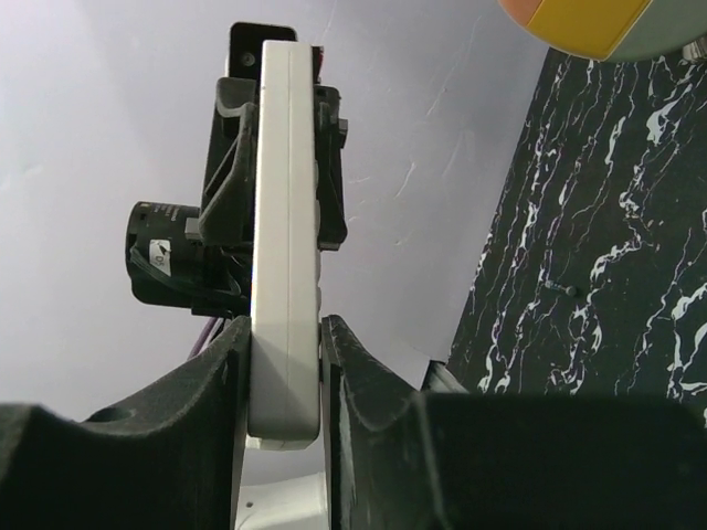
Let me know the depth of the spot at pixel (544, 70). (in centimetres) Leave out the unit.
73

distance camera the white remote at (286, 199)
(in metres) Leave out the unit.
0.15

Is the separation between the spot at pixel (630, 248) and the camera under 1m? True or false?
True

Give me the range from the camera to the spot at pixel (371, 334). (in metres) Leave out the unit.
0.77

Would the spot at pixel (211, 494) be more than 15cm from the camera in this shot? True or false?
False

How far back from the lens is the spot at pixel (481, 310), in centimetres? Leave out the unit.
71

